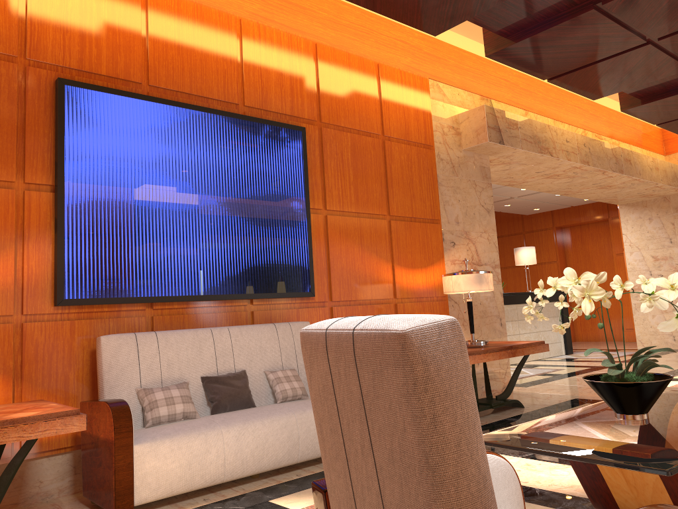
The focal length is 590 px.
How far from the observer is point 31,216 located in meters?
3.58

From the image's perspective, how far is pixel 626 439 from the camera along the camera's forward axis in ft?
6.57

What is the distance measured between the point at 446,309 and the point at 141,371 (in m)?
3.36

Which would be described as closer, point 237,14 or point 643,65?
point 237,14

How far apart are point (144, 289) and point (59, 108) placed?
128 cm

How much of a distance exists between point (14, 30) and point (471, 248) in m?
4.74

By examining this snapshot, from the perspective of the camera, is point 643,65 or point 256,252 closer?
point 256,252

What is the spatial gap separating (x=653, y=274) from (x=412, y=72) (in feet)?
23.8

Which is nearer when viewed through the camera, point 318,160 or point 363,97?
point 318,160

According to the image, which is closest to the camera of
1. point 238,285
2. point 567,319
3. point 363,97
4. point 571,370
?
point 238,285

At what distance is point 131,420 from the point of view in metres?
3.08

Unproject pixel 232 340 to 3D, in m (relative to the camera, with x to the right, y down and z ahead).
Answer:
(-0.73, 0.76, 4.04)

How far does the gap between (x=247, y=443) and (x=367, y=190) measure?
2740 mm

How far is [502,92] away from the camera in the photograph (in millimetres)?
7391

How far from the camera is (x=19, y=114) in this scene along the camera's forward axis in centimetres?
364

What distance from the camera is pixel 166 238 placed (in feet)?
13.4

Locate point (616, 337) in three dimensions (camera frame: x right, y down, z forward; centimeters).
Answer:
(612, 234, 1297)

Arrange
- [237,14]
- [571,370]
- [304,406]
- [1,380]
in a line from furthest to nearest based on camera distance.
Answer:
[571,370]
[237,14]
[304,406]
[1,380]

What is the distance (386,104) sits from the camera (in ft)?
19.3

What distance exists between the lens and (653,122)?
7963 mm

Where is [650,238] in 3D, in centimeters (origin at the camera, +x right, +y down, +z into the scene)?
(580, 15, 1092)

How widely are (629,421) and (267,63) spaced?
385cm

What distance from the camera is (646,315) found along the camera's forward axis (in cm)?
1091
